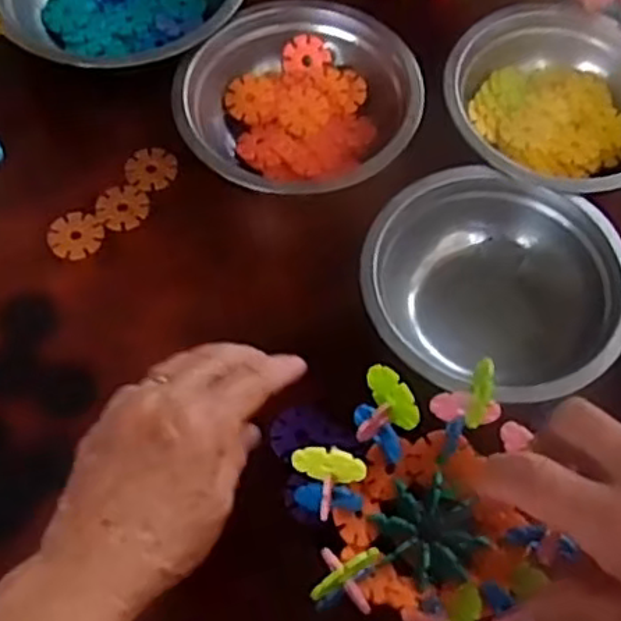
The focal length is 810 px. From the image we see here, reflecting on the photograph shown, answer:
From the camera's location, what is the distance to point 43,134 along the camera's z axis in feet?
1.934

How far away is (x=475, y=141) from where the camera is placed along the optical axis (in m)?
0.471

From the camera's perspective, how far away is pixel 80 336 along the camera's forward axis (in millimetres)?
466

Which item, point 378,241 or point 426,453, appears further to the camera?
point 378,241

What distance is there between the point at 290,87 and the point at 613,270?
0.760 feet

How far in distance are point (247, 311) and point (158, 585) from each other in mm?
195

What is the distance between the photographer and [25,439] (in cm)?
43.5

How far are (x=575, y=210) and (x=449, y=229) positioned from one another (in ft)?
0.234

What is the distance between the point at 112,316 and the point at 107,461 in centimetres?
15.1

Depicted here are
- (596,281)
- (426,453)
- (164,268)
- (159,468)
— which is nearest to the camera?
(159,468)

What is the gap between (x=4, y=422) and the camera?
43.9 cm

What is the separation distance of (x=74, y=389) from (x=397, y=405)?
0.195 meters

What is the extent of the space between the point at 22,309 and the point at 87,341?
0.042 metres

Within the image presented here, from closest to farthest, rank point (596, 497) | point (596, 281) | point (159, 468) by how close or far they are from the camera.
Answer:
point (596, 497) < point (159, 468) < point (596, 281)

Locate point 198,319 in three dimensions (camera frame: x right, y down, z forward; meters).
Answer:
(-0.064, 0.006, 0.471)

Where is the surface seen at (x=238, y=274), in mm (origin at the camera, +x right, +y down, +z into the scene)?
(-42, -21, 488)

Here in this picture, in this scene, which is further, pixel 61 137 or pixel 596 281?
pixel 61 137

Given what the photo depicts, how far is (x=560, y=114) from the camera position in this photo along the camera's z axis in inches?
20.18

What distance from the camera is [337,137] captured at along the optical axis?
0.507 metres

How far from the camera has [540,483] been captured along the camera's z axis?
0.275m

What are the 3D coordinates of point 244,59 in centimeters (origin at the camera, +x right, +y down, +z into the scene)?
(-4.1, -15.9, 52.8)

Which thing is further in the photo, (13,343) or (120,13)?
(120,13)

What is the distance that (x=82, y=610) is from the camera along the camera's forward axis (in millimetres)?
300
